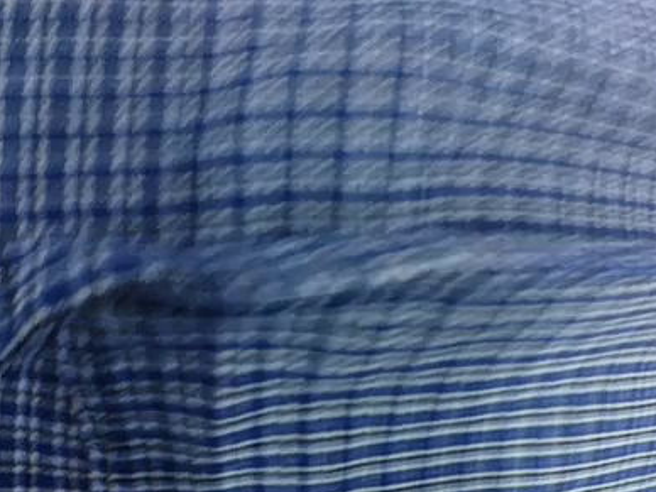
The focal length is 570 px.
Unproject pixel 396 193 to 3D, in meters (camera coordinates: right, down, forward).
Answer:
(0.013, -0.010, 0.113)

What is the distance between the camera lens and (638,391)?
12.6 centimetres

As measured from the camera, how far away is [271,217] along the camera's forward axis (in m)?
0.108

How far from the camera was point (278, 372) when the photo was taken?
0.359 feet

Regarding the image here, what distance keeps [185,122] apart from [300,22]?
0.029m

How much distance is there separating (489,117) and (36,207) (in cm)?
9.2

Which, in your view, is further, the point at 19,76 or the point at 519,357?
the point at 519,357

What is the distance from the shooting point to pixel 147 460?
0.106m

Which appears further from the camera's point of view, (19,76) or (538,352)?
(538,352)

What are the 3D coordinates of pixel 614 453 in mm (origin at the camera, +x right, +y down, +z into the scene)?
(73, 52, 126)

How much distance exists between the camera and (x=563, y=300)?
0.394ft

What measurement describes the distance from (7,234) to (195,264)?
0.038 m

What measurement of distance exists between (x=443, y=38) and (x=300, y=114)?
3.4cm

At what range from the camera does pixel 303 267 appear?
110 millimetres

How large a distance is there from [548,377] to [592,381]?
0.013 meters

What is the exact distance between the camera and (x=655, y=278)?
0.413 feet

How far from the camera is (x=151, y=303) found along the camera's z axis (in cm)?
10.4

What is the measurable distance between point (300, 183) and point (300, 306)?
2.4cm

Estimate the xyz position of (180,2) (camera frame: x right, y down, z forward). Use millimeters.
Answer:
(-30, -47, 103)

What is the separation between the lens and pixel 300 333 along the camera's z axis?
0.359 ft
